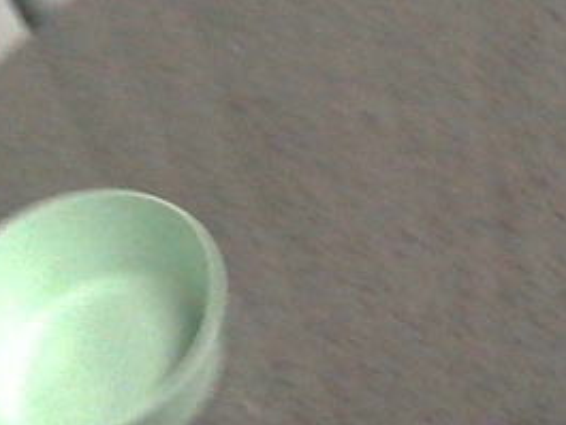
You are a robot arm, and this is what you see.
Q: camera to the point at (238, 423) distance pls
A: About 32.6 centimeters
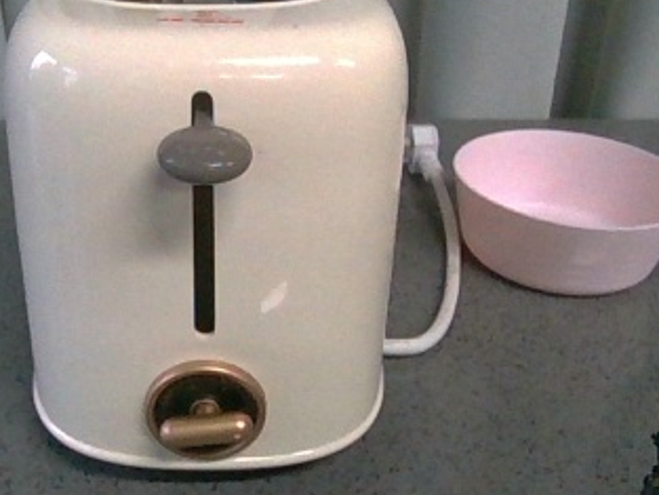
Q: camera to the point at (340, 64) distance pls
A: About 23.5 centimeters
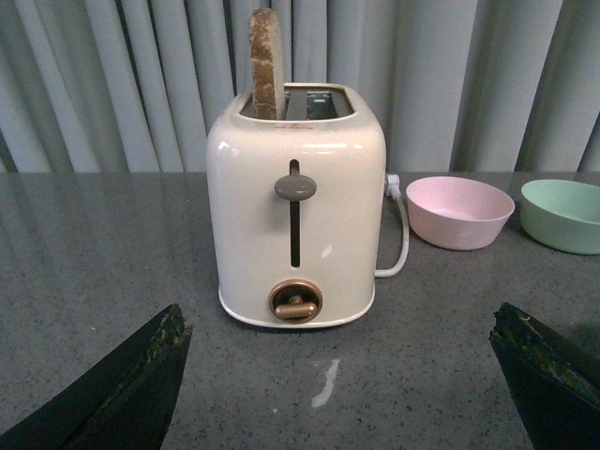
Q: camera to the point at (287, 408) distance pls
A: About 24.3 centimeters
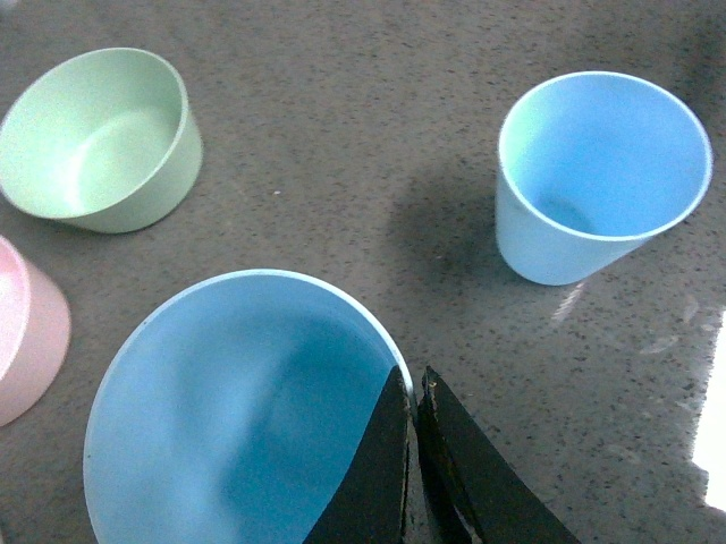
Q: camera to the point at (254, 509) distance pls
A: About 14.3 centimeters
